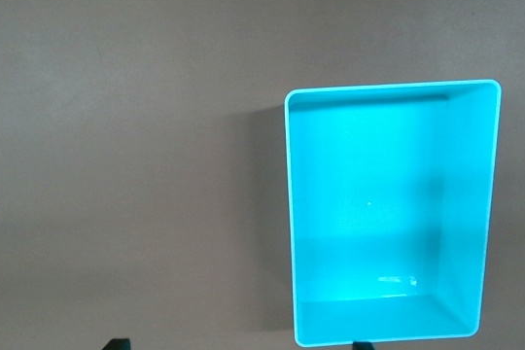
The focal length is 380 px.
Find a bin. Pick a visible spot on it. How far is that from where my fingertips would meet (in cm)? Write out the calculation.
Where the fingertips would meet: at (245, 349), depth ≈ 16.4 cm
Bin: at (486, 211), depth ≈ 40.4 cm
Forward = object depth - fingertip depth = 40.4 - 16.4 = 24.0 cm
Right of the fingertips ≈ 24.5 cm
Down from the fingertips ≈ -6.1 cm
Straight-line distance = √(forward² + right² + down²) = √(24.0² + 24.5² + (-6.1)²) = 34.8 cm
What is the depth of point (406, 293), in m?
0.520
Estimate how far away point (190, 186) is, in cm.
47.3
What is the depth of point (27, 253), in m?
0.495
